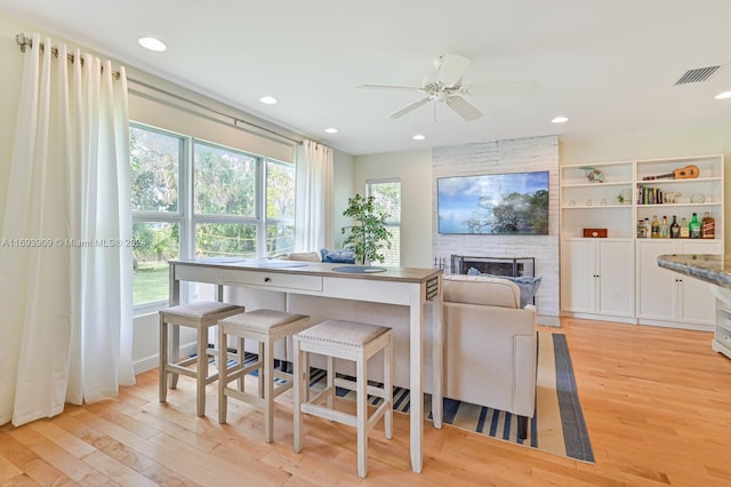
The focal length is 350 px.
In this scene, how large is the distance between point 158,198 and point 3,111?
111 centimetres

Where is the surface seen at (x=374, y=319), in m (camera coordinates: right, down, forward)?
(0.06, 0.50, 2.29)

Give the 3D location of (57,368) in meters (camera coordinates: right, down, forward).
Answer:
(-1.91, 0.78, 2.14)

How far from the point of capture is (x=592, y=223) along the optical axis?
4.73 meters

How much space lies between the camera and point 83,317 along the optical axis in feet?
7.55

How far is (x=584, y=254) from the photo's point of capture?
4574mm

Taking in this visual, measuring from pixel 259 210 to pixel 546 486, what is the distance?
362 centimetres

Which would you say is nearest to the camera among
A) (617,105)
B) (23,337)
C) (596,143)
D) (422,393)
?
(422,393)

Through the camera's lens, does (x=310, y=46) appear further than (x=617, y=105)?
No

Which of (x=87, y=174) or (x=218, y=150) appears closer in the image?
(x=87, y=174)

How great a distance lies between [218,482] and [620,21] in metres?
3.29

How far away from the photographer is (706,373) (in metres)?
2.81

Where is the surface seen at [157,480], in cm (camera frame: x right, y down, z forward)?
(-95, 108, 158)

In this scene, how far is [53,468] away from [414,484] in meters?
1.72

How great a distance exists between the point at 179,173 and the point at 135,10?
1439 millimetres

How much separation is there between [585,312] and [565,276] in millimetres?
525

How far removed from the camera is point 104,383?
7.72ft

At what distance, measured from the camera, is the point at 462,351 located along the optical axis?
2062 millimetres

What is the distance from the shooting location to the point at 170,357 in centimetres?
252

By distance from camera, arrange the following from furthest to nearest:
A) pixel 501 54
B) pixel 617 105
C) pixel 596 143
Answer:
pixel 596 143 > pixel 617 105 > pixel 501 54

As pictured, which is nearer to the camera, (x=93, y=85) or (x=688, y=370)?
(x=93, y=85)

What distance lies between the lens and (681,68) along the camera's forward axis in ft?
8.67

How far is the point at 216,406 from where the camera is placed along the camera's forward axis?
89.1 inches
